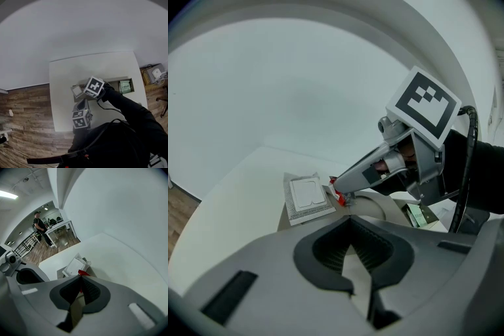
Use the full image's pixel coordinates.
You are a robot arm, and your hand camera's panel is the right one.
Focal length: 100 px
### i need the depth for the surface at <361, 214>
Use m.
0.163

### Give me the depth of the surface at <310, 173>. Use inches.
13.3

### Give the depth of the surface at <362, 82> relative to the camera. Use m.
0.311

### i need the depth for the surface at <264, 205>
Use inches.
7.4

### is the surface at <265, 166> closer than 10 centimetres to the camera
No.

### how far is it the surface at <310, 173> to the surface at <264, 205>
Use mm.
176

